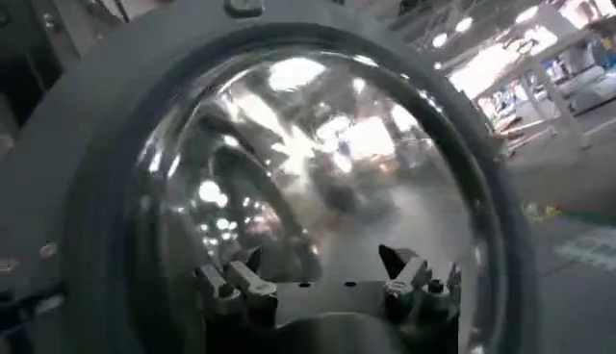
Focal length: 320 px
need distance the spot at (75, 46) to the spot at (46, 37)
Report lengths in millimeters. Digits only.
32
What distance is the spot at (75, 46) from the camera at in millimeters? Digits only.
427
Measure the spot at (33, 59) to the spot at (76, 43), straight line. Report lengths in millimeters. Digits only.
54
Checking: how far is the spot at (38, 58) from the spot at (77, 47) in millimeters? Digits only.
46
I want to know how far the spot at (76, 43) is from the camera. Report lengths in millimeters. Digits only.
430
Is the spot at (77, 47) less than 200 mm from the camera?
no
